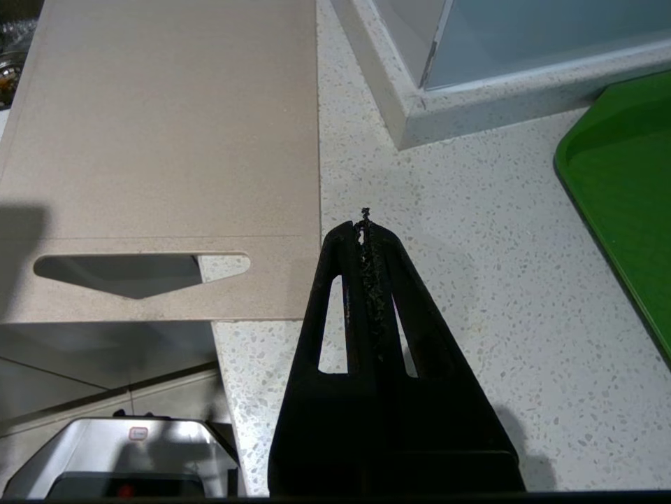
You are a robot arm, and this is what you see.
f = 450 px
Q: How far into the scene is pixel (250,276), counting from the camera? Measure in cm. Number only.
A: 31.2
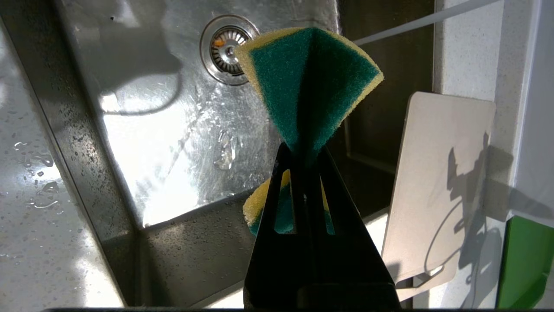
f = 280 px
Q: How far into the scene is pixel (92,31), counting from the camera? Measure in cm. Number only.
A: 39.0
